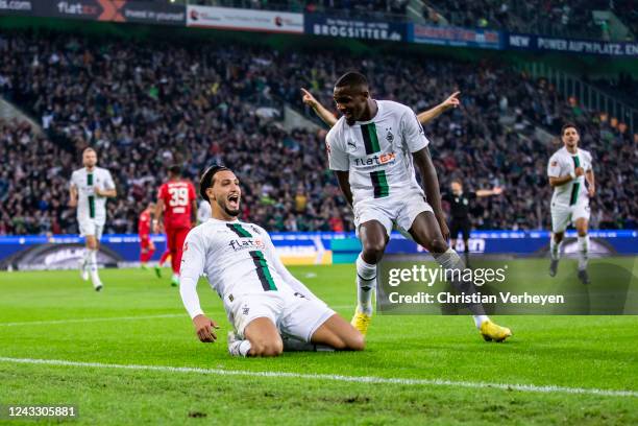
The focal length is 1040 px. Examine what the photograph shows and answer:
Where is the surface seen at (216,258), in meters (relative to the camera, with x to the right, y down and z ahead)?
(-0.80, 0.35, 8.02)

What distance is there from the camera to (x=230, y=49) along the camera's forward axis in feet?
138

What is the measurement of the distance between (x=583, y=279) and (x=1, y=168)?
20618 millimetres

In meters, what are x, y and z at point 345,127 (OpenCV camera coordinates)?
(0.23, -0.72, 8.79)

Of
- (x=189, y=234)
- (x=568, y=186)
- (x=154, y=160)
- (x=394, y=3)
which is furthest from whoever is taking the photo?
(x=394, y=3)

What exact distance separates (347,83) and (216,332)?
9.72ft

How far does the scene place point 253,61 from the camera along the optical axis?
42219 mm

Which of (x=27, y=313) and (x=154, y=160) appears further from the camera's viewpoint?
(x=154, y=160)

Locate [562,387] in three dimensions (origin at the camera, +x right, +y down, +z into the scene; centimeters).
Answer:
(134, 96, 571)

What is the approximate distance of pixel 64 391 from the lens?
19.3 ft

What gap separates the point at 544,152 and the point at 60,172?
2088cm

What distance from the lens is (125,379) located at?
6328 millimetres

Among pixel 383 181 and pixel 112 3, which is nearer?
pixel 383 181

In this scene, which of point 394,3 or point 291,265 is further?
point 394,3

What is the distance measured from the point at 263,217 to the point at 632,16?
25.3m

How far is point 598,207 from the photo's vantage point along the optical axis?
40.2 meters

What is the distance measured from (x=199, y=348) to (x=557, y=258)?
34.8 feet

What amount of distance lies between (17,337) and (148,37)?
107ft

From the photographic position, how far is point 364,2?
44312mm

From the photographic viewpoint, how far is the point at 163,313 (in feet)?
42.2

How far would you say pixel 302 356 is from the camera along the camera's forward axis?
754 cm

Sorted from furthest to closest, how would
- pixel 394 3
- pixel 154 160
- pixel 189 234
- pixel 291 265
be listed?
pixel 394 3 → pixel 154 160 → pixel 291 265 → pixel 189 234

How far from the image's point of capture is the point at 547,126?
4569cm
